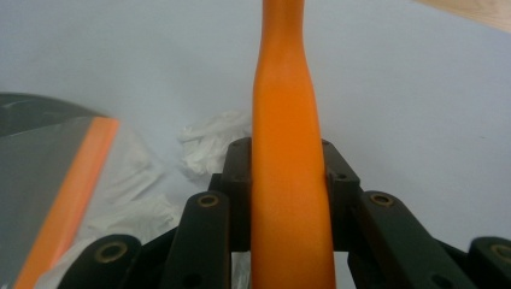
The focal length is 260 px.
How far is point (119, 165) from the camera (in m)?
0.171
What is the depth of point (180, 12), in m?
0.243
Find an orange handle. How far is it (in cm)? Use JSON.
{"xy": [292, 231], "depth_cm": 7.1}
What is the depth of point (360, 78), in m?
0.187
